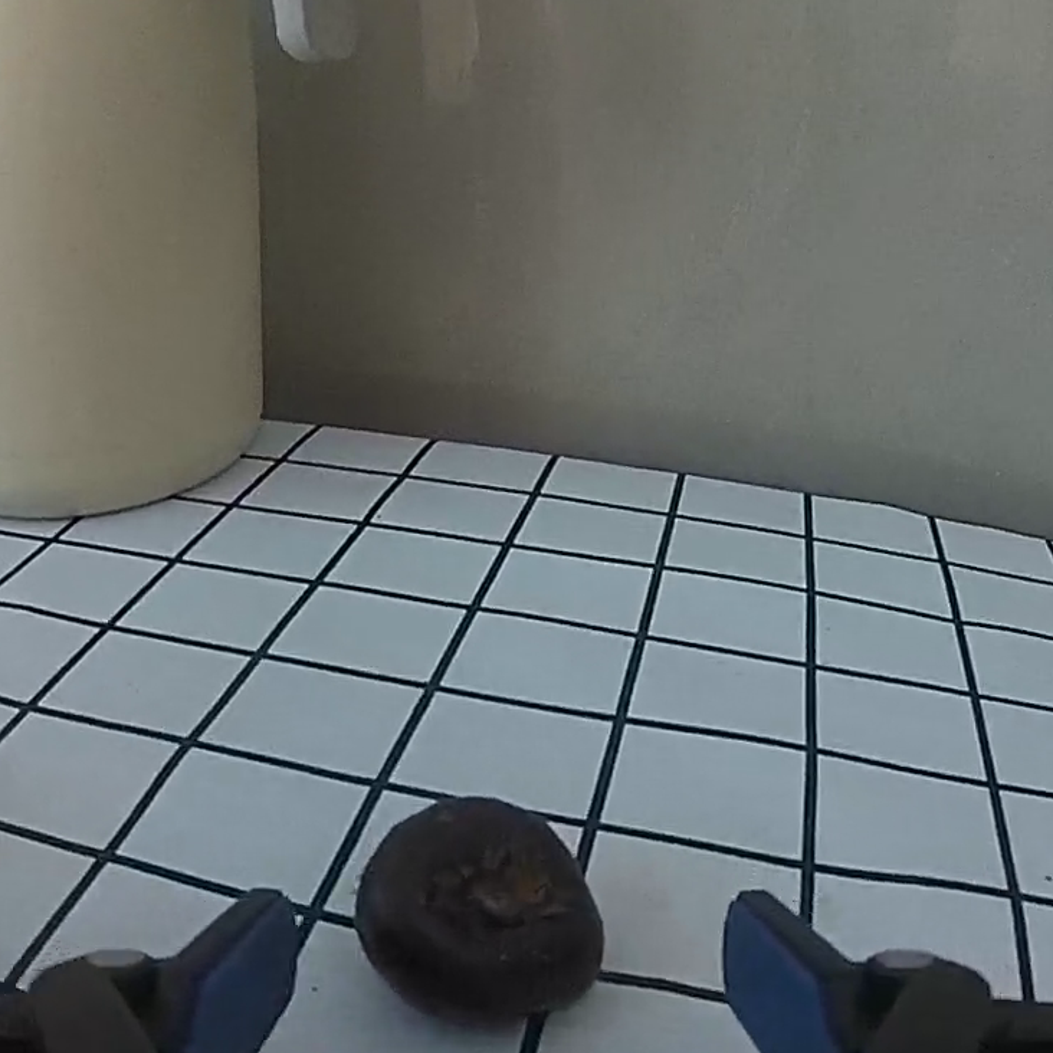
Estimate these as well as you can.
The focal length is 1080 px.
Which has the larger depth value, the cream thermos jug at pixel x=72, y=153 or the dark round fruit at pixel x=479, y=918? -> cream thermos jug
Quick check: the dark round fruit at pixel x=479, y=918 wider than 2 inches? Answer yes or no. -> No
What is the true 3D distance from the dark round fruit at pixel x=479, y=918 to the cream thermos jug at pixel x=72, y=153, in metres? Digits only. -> 0.25
